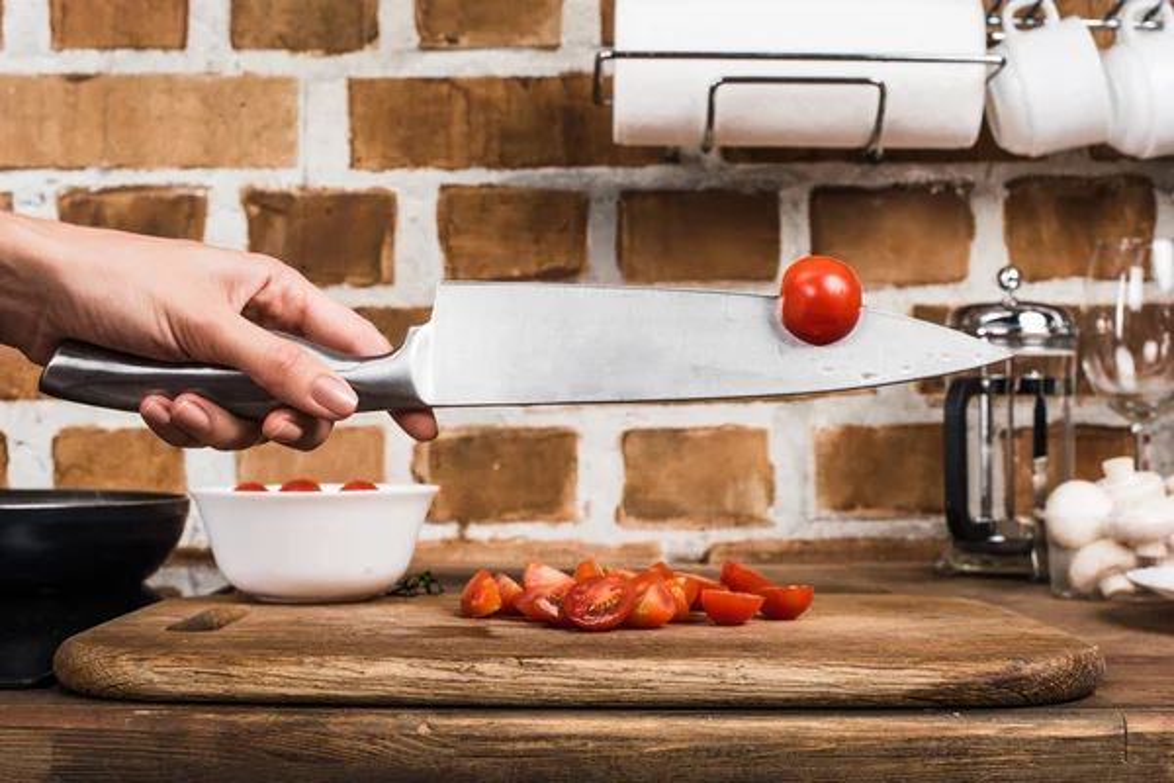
**Please tell me the depth of the french press at (1006, 435) as seen from the camera. Report lengths in feet. Return JSON.**
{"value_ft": 4.1}

**What depth does the camera see the white ceramic bowl at (314, 539) at? Report lengths in feet. Return JSON.**
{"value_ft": 3.5}

**what's the real distance the paper towel holder at (787, 57) to the french press at (1006, 435)
Report lengths in feet. Return JSON.**
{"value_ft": 0.9}

**For this image, determine the depth of the paper towel holder at (787, 57). Report lengths in feet. Return JSON.**
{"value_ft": 3.8}

**Could you estimate how far the spot at (214, 370) is from the camera? Report lengths in feet. Return JSON.**
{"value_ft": 3.3}

